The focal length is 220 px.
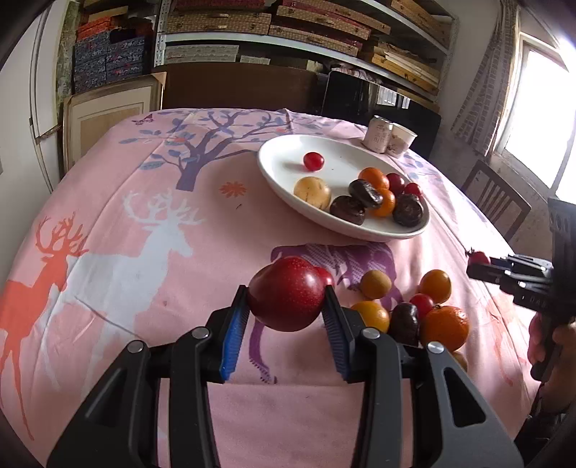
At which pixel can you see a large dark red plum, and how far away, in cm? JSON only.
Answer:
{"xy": [286, 293], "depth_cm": 9.6}

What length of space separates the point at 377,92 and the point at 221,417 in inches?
56.54

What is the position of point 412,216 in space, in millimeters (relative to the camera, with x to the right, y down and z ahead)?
(161, -26, 245)

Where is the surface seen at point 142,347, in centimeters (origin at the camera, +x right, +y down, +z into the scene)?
(-5.3, 4.1, 6.2)

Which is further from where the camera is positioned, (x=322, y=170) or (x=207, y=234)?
(x=322, y=170)

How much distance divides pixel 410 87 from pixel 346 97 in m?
0.598

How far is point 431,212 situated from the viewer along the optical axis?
13.20 inches

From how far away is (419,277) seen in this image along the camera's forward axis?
216 mm

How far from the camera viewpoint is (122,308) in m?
0.128

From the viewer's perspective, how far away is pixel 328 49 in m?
0.889

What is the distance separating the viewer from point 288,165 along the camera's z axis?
12.40 inches

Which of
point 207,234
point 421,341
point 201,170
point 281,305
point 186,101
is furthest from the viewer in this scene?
point 186,101

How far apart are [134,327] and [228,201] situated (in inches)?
6.51

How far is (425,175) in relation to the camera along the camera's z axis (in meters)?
0.463

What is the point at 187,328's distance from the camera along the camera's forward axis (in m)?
0.135

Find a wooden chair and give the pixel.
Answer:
[495, 201]

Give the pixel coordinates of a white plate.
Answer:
[277,180]

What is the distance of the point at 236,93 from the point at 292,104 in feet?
1.020

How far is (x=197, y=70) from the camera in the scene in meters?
0.821

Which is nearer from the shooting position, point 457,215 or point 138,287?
point 138,287
